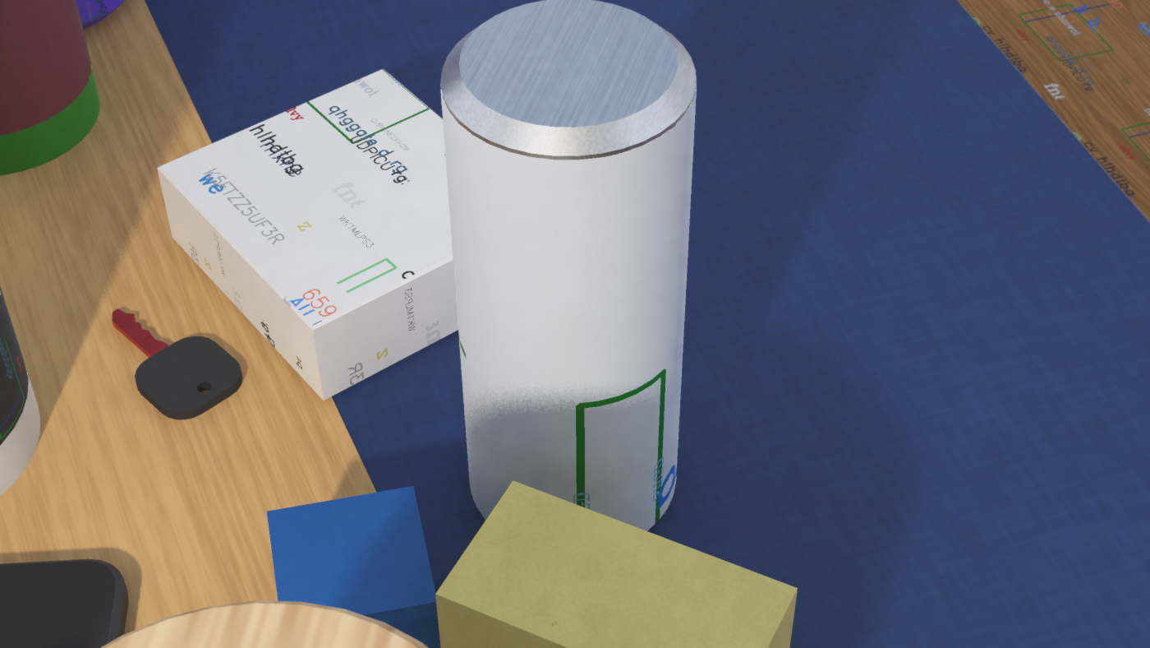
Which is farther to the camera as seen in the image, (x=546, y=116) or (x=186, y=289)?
(x=186, y=289)

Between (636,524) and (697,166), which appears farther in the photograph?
(697,166)

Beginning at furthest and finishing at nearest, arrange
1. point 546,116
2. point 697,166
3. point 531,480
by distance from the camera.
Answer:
point 697,166, point 531,480, point 546,116

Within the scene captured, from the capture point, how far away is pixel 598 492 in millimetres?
417

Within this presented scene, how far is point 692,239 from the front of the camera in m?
0.52

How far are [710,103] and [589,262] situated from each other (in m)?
0.22

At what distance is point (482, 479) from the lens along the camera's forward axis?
43.0 cm

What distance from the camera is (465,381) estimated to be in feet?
1.36

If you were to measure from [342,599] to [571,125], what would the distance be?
0.12 meters

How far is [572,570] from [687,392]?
0.11 metres

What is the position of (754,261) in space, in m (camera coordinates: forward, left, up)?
(0.517, -0.053, 0.018)

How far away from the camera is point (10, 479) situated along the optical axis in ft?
1.49

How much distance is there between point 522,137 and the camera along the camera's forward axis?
1.137 ft

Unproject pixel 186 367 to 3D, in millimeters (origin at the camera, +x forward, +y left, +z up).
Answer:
(482, 107, -12)

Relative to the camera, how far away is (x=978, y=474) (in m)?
0.46

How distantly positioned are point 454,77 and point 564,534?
102 millimetres

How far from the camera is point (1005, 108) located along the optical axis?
0.57 m
